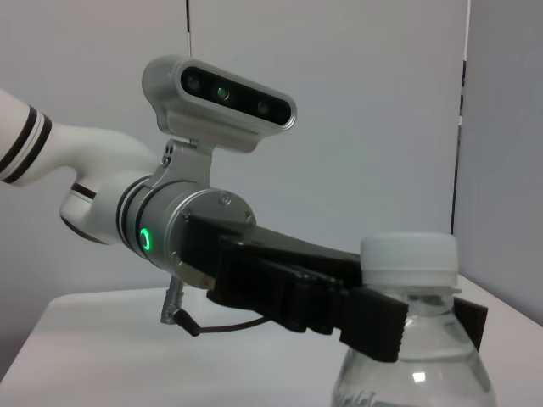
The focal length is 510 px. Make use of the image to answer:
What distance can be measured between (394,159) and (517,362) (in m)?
0.33

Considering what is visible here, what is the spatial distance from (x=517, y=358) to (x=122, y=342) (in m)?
0.44

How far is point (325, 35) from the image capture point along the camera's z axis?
0.71m

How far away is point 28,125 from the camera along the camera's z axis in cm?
34.4

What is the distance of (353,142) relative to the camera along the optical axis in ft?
2.47

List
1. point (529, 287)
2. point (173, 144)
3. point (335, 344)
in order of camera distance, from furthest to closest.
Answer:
point (529, 287) > point (335, 344) > point (173, 144)

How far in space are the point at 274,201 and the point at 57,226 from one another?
11.69 inches

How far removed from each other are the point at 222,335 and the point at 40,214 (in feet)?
0.97

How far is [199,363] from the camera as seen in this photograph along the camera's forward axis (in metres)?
0.54

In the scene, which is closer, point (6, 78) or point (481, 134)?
point (6, 78)

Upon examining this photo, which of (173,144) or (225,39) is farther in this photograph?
(225,39)

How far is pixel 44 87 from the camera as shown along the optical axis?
659mm

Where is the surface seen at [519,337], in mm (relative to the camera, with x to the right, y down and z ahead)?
(284, 156, 608)

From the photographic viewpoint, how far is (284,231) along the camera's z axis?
2.500 feet

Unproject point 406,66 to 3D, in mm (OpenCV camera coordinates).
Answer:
(187, -199, 745)

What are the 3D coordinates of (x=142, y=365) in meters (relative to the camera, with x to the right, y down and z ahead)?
(-0.139, 0.167, 0.536)

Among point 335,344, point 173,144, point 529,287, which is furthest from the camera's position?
point 529,287

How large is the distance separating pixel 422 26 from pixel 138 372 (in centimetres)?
58.8

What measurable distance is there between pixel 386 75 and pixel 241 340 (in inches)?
16.67

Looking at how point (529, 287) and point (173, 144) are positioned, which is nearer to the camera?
point (173, 144)

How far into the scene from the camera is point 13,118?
338mm

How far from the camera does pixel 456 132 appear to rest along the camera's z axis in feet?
2.57

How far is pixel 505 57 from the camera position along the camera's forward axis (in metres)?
0.68
